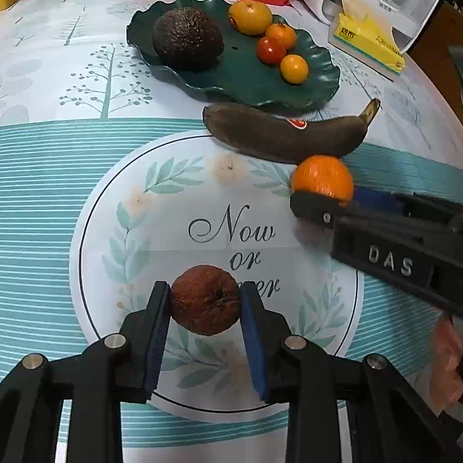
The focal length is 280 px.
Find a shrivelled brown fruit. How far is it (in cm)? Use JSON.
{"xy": [204, 299], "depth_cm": 10.4}
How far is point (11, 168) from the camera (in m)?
0.169
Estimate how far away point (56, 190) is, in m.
0.168
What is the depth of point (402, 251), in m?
0.080
